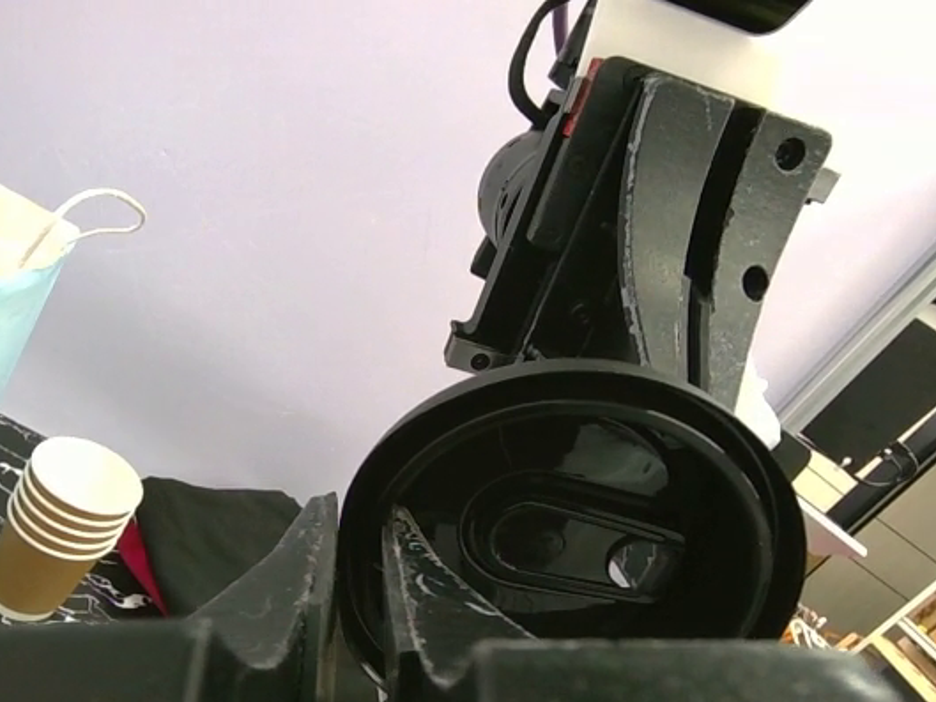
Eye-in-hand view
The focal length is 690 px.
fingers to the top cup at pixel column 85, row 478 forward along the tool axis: 0.233 meters
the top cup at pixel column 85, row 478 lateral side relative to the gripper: left
